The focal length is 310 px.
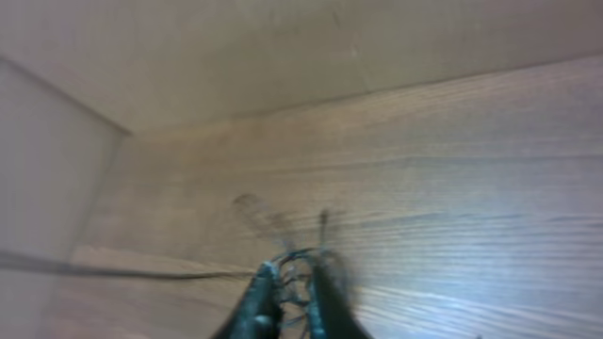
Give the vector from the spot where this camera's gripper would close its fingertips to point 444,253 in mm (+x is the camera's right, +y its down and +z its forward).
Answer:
(214, 91, 354)

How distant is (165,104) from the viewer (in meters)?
0.831

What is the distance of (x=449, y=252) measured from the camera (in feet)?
1.462

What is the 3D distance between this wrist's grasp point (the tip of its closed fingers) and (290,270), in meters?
0.481

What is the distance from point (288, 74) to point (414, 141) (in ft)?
0.933

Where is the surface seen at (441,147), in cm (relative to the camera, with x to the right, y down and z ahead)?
(24.3, -3.5, 51.9)

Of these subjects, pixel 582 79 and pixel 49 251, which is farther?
pixel 49 251

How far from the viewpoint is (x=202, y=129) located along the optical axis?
0.865m

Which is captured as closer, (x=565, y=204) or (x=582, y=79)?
(x=565, y=204)

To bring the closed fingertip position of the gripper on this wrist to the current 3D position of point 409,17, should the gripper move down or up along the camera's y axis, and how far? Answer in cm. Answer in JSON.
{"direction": "up", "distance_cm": 26.7}

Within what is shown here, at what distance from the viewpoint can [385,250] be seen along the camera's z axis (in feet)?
1.606

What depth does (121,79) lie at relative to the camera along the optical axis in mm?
760

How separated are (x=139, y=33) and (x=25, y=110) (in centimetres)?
52.7

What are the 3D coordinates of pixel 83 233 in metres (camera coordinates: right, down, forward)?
(-0.662, 0.200, 0.932)

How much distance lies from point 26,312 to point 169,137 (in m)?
0.605

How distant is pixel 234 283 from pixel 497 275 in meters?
0.445

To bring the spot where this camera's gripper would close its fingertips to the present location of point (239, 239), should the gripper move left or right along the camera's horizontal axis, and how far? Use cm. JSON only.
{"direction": "left", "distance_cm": 12.2}

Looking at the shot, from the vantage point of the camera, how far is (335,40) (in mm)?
533

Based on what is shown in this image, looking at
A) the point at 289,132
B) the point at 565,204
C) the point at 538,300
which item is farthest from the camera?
the point at 289,132

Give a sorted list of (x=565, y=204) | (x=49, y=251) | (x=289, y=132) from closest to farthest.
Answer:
1. (x=565, y=204)
2. (x=289, y=132)
3. (x=49, y=251)

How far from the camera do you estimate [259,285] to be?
7.6cm

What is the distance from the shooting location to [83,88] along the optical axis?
833mm

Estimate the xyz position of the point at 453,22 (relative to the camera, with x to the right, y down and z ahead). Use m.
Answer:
(0.236, -0.223, 0.462)

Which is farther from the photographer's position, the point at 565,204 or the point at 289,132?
the point at 289,132

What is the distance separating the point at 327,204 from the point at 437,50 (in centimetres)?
32.9

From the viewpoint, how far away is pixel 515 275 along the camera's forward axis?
1.305 feet

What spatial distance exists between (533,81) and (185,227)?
75.0cm
